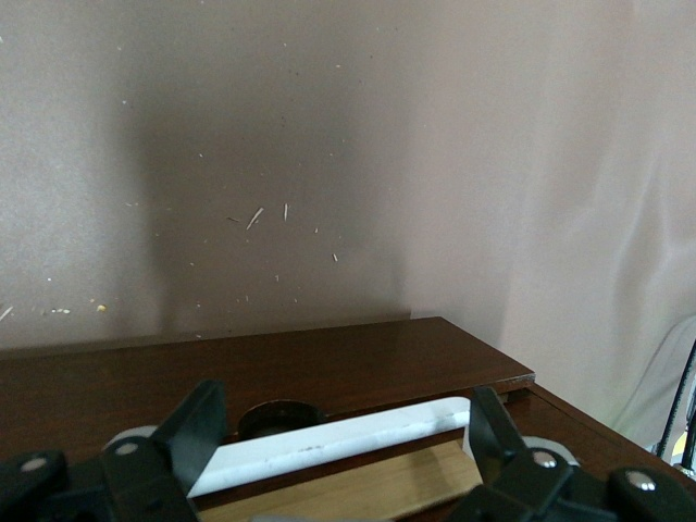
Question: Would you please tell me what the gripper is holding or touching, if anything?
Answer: A long white bar lies between the gripper's two black fingers and appears to be touching them.

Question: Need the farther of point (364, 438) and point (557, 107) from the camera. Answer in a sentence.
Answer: That would be point (557, 107).

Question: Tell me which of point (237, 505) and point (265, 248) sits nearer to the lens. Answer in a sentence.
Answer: Point (237, 505) is closer.

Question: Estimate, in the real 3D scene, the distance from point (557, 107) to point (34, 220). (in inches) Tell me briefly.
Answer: Around 15.5 inches.

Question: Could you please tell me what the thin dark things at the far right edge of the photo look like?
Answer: They look like dark cables or cords.

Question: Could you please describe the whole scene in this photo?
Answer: The photo looks over dark brown wooden surfaces, with a greyish surface scattered with small pale flecks behind them and pale, softly rippled material at the right. Black gripper parts reach in from the bottom corners, with a white bar and a light wooden piece between them. Some dark cable-like strands are visible at the right edge.

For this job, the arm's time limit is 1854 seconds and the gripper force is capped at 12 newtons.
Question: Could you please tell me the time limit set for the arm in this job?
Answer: The arm's time limit is 1854 seconds.

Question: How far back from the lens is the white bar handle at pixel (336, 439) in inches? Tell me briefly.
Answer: 6.0 inches, roughly.

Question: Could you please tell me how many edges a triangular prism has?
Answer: Nine edges

